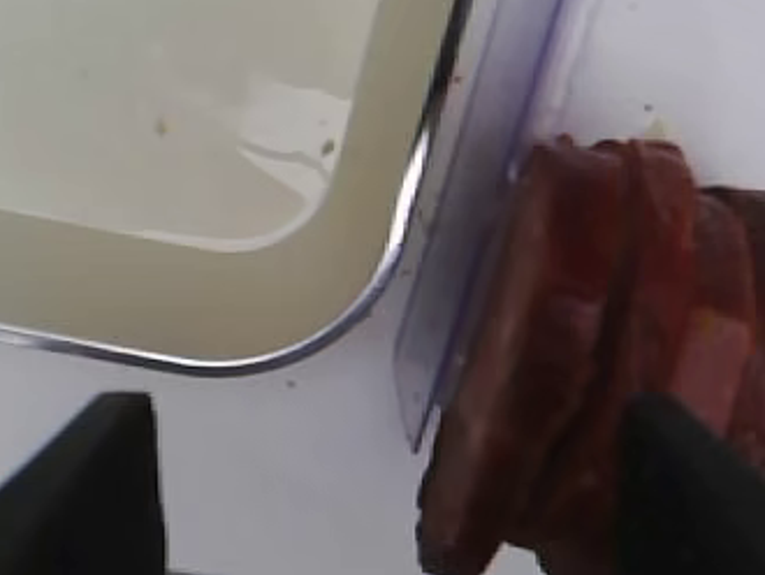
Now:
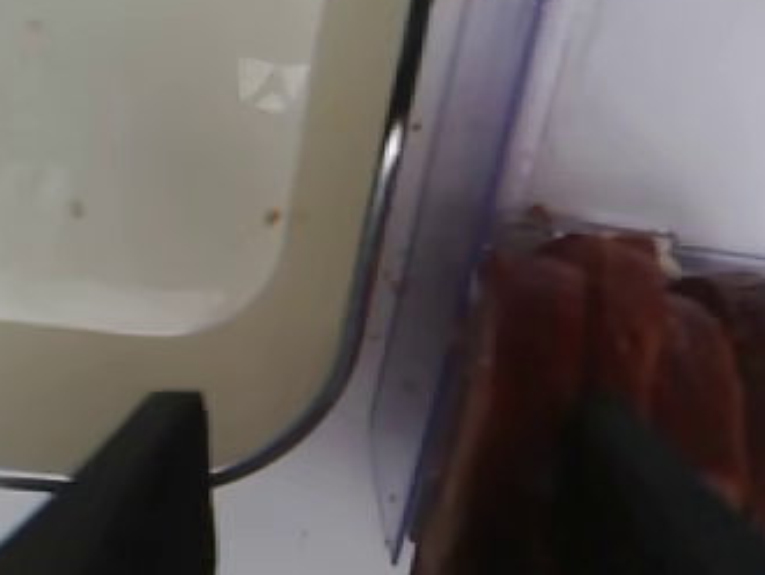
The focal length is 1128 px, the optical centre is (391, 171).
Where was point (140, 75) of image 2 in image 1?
[227, 11]
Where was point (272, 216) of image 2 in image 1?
[328, 147]
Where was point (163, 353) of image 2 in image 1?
[222, 266]
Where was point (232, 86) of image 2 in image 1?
[305, 28]
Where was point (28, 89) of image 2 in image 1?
[132, 17]
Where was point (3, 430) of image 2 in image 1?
[84, 310]
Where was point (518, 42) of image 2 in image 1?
[550, 8]
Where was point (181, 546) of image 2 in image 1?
on the gripper
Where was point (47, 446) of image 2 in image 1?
[121, 326]
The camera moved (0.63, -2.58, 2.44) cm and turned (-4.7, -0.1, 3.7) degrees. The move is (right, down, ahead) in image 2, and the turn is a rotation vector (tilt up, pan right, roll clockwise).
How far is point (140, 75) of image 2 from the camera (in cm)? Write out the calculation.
Same point in image 1: (227, 11)
Lens distortion: small
With the camera's turn undone = (227, 11) rotated by (4.7, 0.1, -3.7) degrees = (213, -73)
Shift in y = -73 - 75 = -148 px
Pixels from centre = -73 - 171 = -244 px
Depth = (focal length * move down - pixels from centre * move ahead) / shift = (1128 * (-2.58) - (-244) * 2.44) / (-148) = (-2910.24 - (-595.36)) / (-148) = -2314.88 / (-148) = 15.6 cm
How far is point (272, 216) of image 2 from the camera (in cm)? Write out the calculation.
Same point in image 1: (328, 147)
Lens distortion: small
With the camera's turn undone = (328, 147) rotated by (4.7, 0.1, -3.7) degrees = (325, 58)
Shift in y = 58 - 216 = -158 px
Pixels from centre = 58 - 171 = -113 px
Depth = (focal length * move down - pixels from centre * move ahead) / shift = (1128 * (-2.58) - (-113) * 2.44) / (-158) = (-2910.24 - (-275.72)) / (-158) = -2634.52 / (-158) = 16.7 cm
